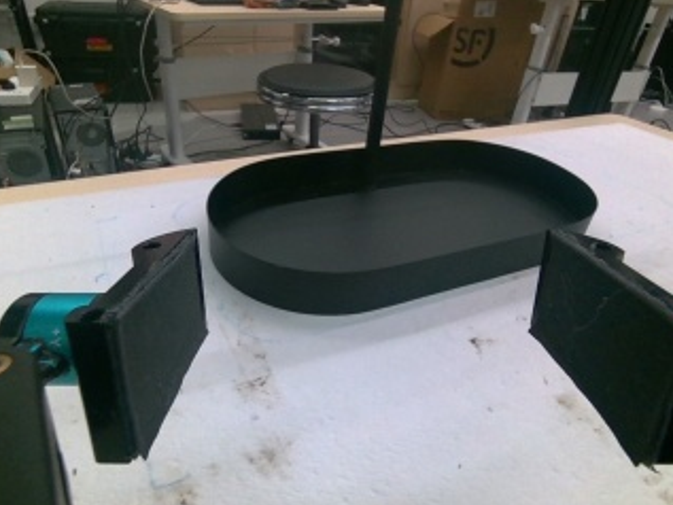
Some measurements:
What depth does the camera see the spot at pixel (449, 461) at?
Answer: The spot at pixel (449, 461) appears at a camera distance of 19.2 cm.
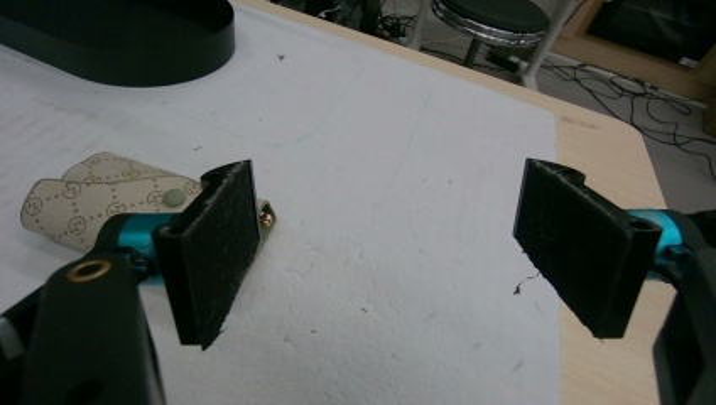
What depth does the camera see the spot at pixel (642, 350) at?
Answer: The spot at pixel (642, 350) appears at a camera distance of 20.7 cm.
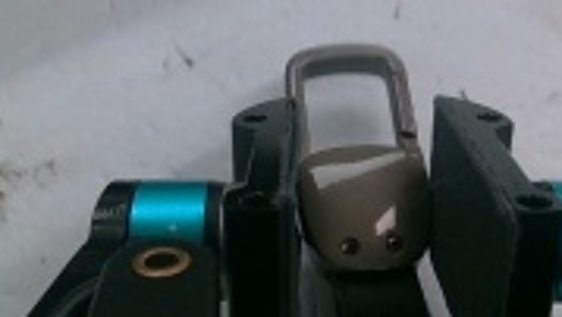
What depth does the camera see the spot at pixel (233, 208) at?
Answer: The spot at pixel (233, 208) appears at a camera distance of 7.6 cm.
